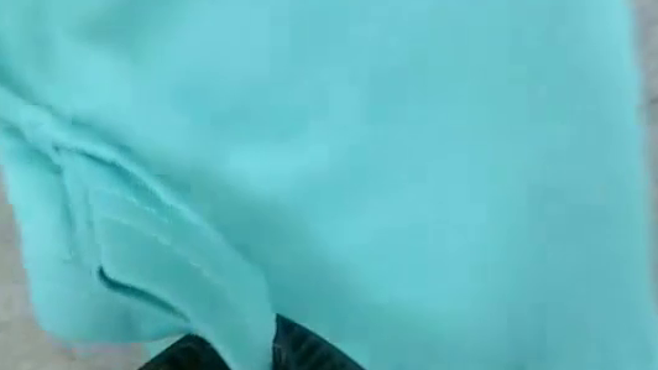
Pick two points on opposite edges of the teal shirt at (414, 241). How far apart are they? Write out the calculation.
True size ~ 16.3 cm
Opposite edges: (22, 241), (652, 241)
Apparent size = 652 - 22 = 630 px
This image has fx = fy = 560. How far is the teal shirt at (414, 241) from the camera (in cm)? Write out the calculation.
Distance from the camera = focal length * true size / apparent size = 560 * 16.3 / 630 = 14.5 cm
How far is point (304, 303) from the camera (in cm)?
14.9
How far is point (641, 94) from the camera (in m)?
0.13
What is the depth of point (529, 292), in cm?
14.9
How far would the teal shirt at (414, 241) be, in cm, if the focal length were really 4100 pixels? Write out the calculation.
Distance from the camera = focal length * true size / apparent size = 4100 * 16.3 / 630 = 106.1 cm
